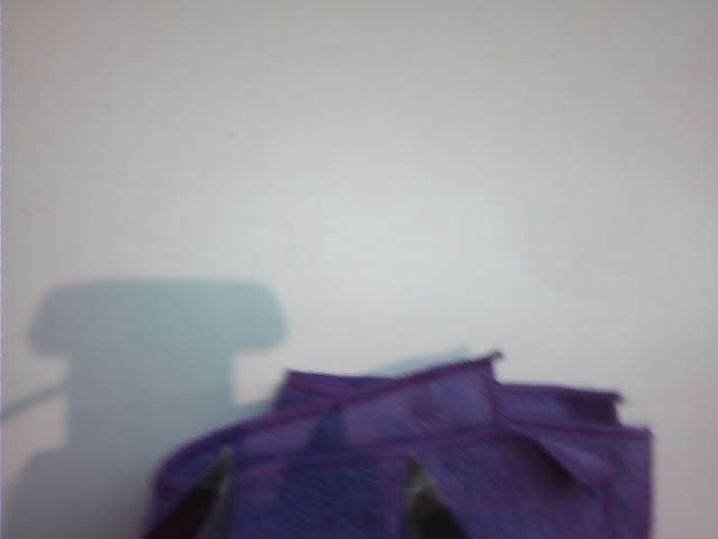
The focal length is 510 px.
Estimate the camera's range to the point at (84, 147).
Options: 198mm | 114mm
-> 198mm
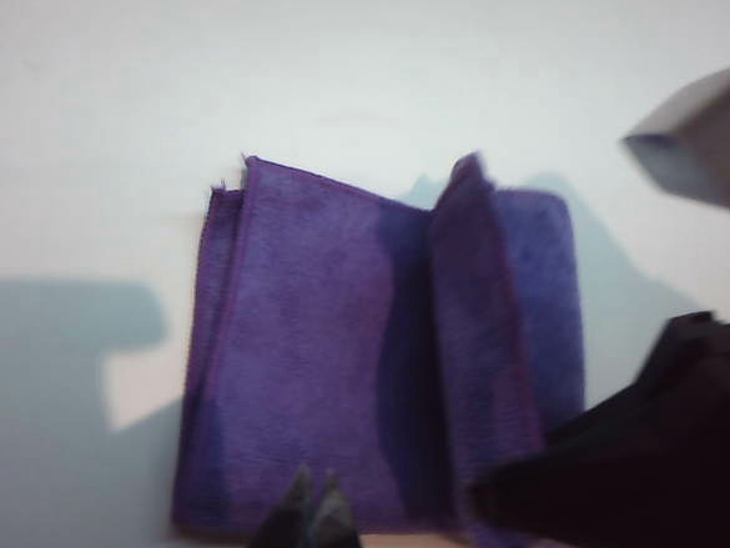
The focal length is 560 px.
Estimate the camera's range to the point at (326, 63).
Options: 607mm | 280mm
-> 280mm
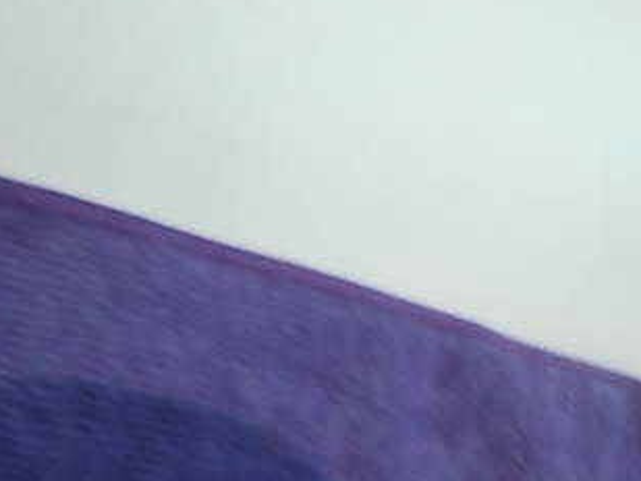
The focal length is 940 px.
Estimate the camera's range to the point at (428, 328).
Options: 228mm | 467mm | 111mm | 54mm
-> 228mm
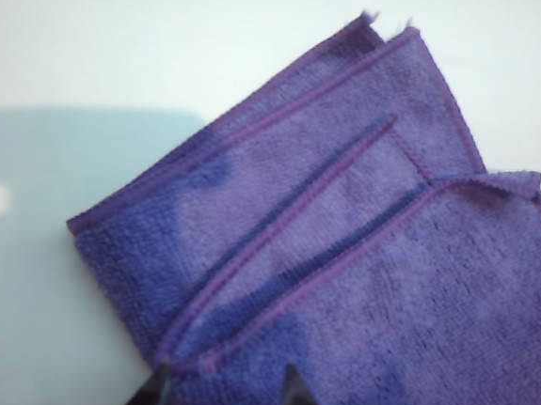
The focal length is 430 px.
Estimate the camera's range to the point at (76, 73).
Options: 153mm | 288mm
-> 153mm
